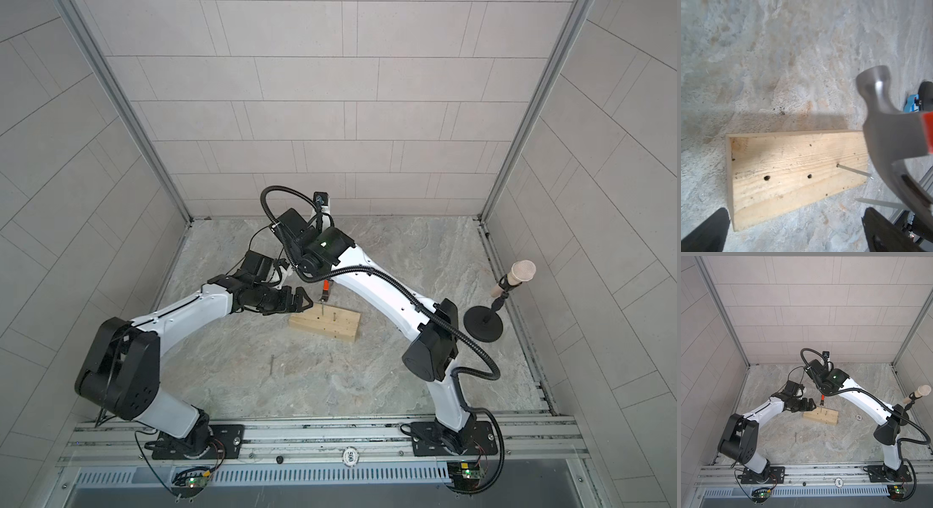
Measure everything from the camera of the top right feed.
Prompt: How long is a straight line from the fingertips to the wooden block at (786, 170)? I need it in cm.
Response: approximately 5.0 cm

